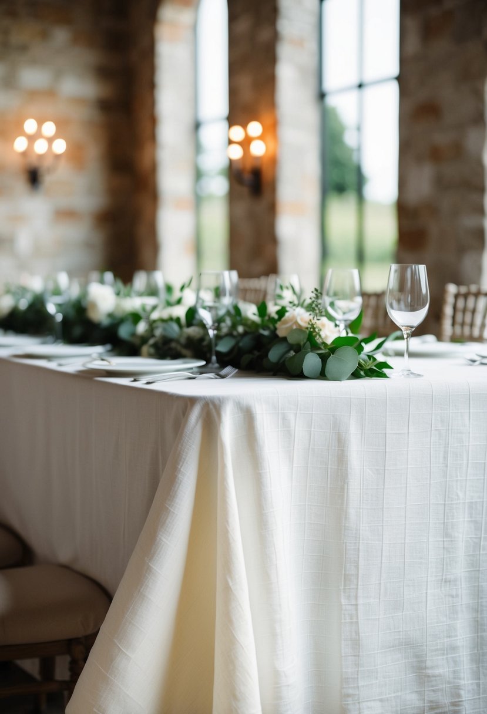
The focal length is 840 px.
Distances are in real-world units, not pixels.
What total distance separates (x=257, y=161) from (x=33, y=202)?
235 cm

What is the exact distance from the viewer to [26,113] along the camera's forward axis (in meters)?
7.69

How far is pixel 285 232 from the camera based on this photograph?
6570 millimetres

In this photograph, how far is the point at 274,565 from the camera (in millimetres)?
1379

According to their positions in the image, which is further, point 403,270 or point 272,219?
point 272,219

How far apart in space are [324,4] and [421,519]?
595cm

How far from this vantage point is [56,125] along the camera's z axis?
7.87 m

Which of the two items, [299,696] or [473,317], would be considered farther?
[473,317]

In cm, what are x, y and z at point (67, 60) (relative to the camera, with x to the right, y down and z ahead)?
(-166, -279, 788)

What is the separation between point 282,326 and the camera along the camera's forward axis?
5.73ft

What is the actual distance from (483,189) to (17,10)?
4.92 meters

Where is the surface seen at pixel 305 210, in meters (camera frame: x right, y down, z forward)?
(0.49, -1.17, 6.69)

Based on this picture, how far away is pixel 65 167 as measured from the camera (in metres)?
7.96

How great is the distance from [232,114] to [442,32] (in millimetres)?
2316

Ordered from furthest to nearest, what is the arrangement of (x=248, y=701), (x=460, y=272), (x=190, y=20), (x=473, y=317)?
(x=190, y=20) > (x=460, y=272) > (x=473, y=317) > (x=248, y=701)

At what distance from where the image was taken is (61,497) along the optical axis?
6.18 ft

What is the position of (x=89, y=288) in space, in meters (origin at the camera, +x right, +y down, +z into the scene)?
(-0.50, -0.22, 2.72)

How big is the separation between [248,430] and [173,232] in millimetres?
6810

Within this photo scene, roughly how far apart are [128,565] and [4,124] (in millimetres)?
6962

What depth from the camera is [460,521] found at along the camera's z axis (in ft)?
5.12

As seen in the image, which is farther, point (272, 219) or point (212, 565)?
point (272, 219)

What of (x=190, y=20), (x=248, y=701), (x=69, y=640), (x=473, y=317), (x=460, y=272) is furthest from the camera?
(x=190, y=20)

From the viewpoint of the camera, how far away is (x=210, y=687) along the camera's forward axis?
1390 mm
